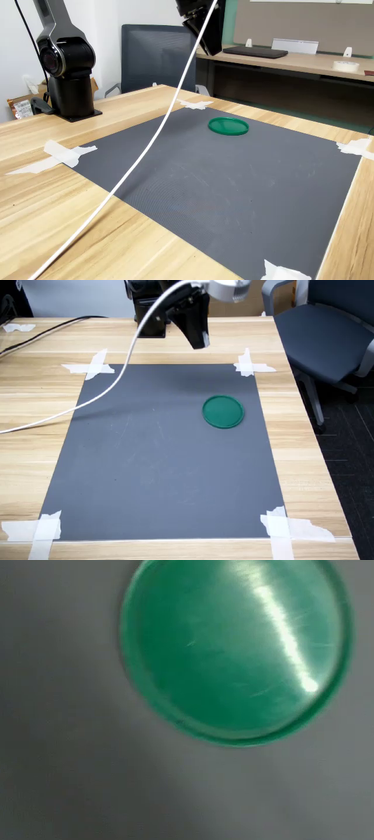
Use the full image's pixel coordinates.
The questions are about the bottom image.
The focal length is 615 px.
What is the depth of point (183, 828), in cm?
24.9
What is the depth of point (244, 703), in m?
0.243
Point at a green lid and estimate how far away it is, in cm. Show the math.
Position in the image: (234, 630)
Endpoints: (142, 560), (330, 698)
Size in the image = √((330 - 142)² + (698 - 560)²) = 233 px
Physical size ≈ 9.0 cm
Depth = focal length × physical size / size in the image = 615 × 9.0 / 233 = 23.8 cm
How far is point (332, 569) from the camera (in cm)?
24.3
